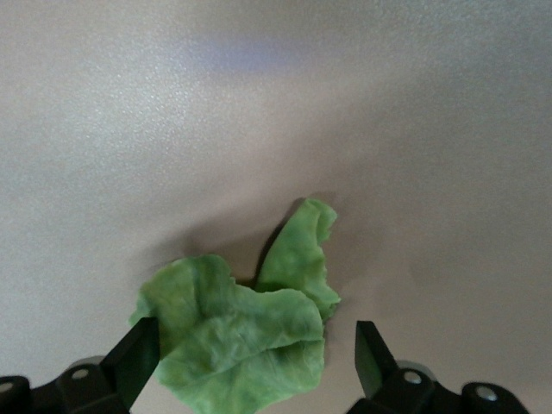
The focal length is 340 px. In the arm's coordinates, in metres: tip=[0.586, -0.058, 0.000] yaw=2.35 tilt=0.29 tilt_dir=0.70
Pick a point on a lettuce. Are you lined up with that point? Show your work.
Lettuce: at (242, 348)
Spot straight below the gripper: (257, 336)
Offset right in the picture ≈ -0.005 m
Offset up in the picture ≈ 0.008 m, ignoring height (the point only appears below the landing spot because of the viewpoint)
Picture right, in the arm's axes = (cos(yaw), sin(yaw)) = (cos(2.35), sin(2.35)) = (-0.703, 0.711)
Picture up, in the arm's axes = (-sin(yaw), cos(yaw)) = (-0.711, -0.703)
Move = offset right × picture right + offset up × picture up = -0.005 × (-0.703, 0.711) + 0.008 × (-0.711, -0.703) = (-0.002, -0.009) m
Goal = tip + move = (0.586, -0.058) + (-0.002, -0.009) = (0.584, -0.067) m
Distance to move = √((-0.002)² + (-0.009)²) = 0.009 m
Lined up (within 0.02 m)? 0.009 < 0.02, so yes
